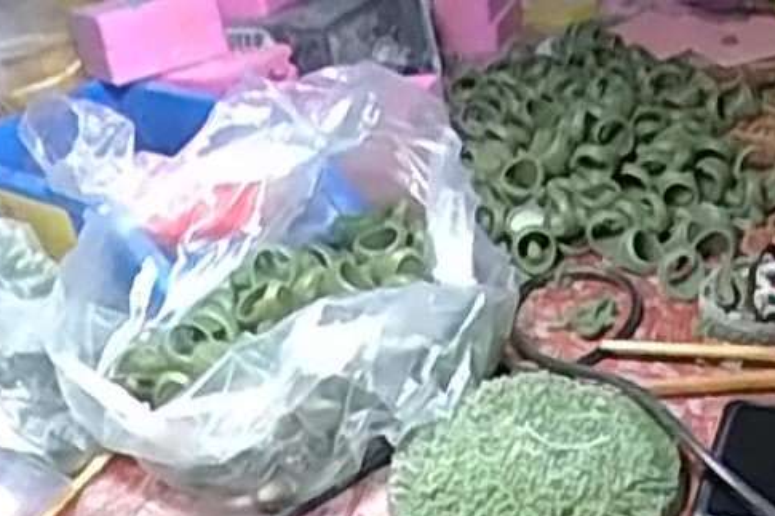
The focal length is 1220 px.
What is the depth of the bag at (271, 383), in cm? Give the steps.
Opposite edges: (57, 293), (516, 293)
Real span ≈ 19.7 cm
Span in pixels = 516 − 57 = 459 px
Depth = focal length × real span ÷ span in pixels = 1220 × 19.7 ÷ 459 = 52.4 cm
